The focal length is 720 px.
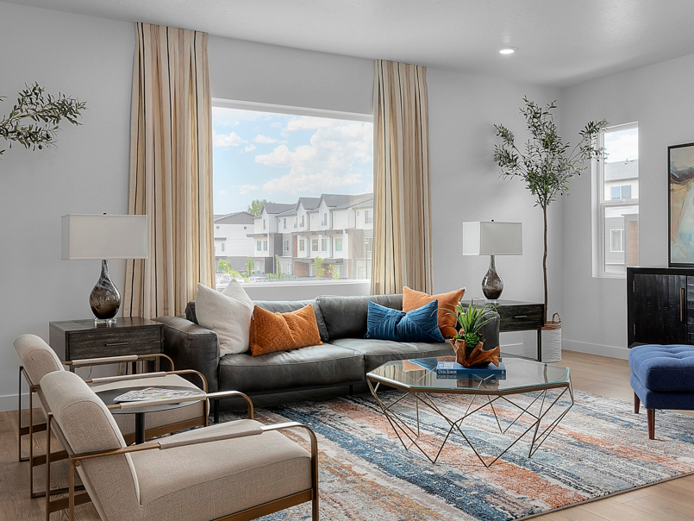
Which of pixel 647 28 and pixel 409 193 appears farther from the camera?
pixel 409 193

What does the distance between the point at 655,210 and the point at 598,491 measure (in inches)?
164

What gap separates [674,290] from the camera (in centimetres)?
599

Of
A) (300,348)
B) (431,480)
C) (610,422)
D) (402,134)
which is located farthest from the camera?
(402,134)

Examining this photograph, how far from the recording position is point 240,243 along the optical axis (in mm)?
6174

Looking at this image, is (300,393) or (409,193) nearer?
(300,393)

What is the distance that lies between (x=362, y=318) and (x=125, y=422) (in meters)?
2.55

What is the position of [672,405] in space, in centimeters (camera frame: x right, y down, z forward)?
(189, 84, 402)

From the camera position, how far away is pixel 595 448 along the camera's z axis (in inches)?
154

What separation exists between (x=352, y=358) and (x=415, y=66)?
312cm

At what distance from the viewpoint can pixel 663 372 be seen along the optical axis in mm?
3993

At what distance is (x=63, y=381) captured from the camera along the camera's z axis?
8.24ft

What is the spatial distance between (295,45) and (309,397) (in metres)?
2.97

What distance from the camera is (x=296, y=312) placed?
5.55 metres

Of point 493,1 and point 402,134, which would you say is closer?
point 493,1

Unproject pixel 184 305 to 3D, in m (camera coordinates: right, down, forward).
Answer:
(-1.27, 0.35, 5.79)

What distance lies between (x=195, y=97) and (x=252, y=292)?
1662 millimetres

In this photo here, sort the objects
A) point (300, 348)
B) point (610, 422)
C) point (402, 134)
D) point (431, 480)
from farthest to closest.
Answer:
point (402, 134) > point (300, 348) > point (610, 422) > point (431, 480)

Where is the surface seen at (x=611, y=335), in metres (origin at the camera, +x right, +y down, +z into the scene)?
(2.73, 0.78, 7.19)

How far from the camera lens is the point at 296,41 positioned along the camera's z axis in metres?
6.04

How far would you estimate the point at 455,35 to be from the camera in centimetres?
583

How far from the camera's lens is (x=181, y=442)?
8.54ft

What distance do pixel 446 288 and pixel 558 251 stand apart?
5.03 ft
